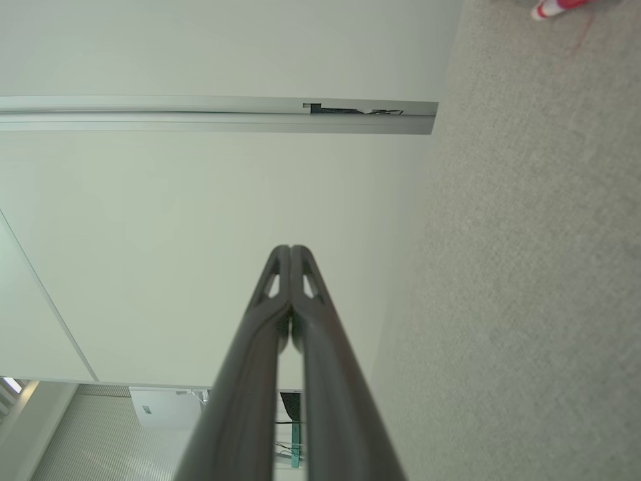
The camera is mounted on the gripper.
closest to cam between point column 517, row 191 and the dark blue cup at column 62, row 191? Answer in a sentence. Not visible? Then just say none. none
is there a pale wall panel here Yes
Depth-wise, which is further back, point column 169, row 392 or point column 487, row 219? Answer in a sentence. Point column 169, row 392 is deeper.
